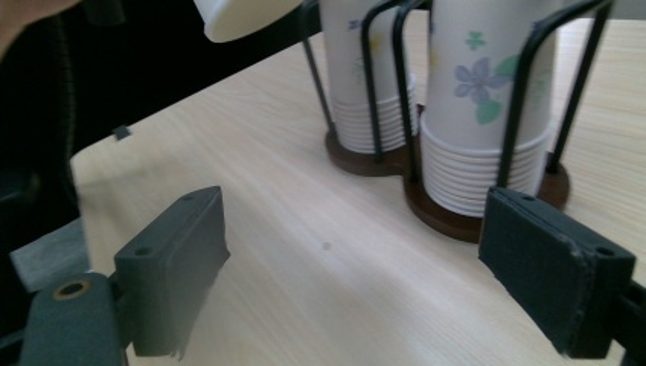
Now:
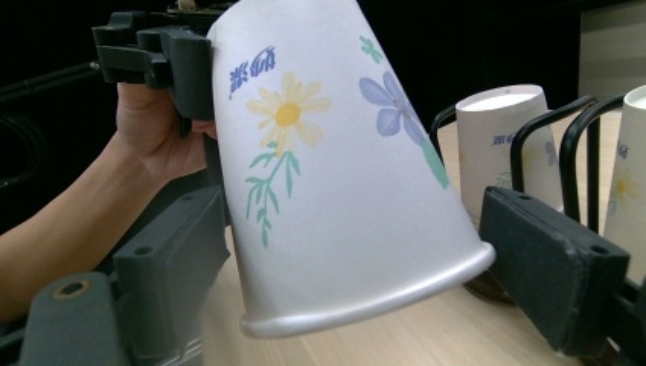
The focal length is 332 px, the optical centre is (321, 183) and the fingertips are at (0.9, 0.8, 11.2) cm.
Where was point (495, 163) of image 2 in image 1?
[351, 49]
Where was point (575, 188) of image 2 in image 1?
[403, 65]
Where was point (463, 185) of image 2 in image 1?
[330, 70]
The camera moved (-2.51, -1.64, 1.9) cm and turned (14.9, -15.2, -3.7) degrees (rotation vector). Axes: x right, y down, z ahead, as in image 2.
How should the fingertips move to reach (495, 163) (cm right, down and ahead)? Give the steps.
Same point in image 1: (351, 49)
Lens distortion: small
Corrected for the turn = (351, 49) rotated by (-14.9, 15.2, 3.7) degrees = (445, 142)
Disparity in x = 445 - 495 = -50 px
Pixels from centre = 445 - 321 = 124 px
Depth = (focal length * move right - pixels from centre * move ahead) / disparity = (332 * (-2.51) - 124 * 1.9) / (-50) = (-833.32 - 235.6) / (-50) = -1068.92 / (-50) = 21.4 cm
Right of the camera = (x - centre x) * depth / focal length = (495 - 321) * 21.4 / 332 = 11.2 cm
Down from the camera = (y - centre y) * depth / focal length = (163 - 183) * 21.4 / 332 = -1.3 cm
From the fingertips = (right, down, depth) - fingertips = (11.2, -1.3, 21.4) - (0.9, 0.8, 11.2) = (10.3, -2.1, 10.2) cm
Would closing now pinch that exact spot? no
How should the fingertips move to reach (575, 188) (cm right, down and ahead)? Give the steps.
Same point in image 1: (403, 65)
Lens distortion: small
Corrected for the turn = (403, 65) rotated by (-14.9, 15.2, 3.7) degrees = (503, 157)
Disparity in x = 503 - 575 = -72 px
Pixels from centre = 503 - 321 = 182 px
Depth = (focal length * move right - pixels from centre * move ahead) / disparity = (332 * (-2.51) - 182 * 1.9) / (-72) = (-833.32 - 345.8) / (-72) = -1179.12 / (-72) = 16.4 cm
Right of the camera ~ 12.7 cm
Down from the camera ~ 0.2 cm
From the fingertips = (right, down, depth) - fingertips = (12.7, 0.2, 16.4) - (0.9, 0.8, 11.2) = (11.8, -0.6, 5.2) cm
Would closing now pinch that exact spot? no
